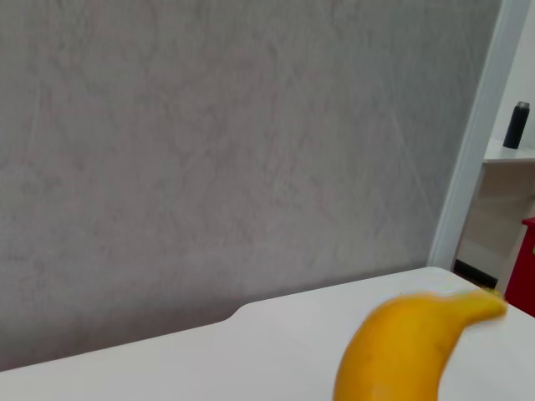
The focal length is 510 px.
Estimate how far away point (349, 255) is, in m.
0.710
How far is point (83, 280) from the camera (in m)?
0.500
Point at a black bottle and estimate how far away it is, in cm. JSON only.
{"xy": [517, 124], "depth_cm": 149.2}
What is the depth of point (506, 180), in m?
1.607
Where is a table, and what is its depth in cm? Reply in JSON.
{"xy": [210, 360], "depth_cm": 51.2}
